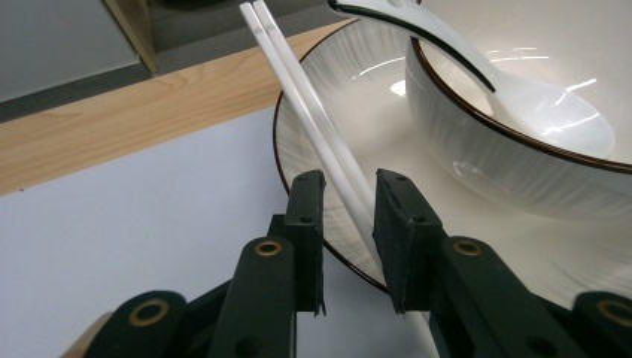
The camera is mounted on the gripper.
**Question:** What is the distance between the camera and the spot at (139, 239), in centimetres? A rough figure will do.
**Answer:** 16 cm

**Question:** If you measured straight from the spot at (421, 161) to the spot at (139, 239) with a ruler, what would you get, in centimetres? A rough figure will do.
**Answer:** 14 cm

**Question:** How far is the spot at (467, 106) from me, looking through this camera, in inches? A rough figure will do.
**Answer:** 4 in

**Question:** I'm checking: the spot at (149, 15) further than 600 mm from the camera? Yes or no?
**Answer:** yes

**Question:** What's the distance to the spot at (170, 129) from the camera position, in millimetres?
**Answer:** 225 mm

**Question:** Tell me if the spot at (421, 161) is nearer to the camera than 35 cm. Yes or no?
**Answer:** yes

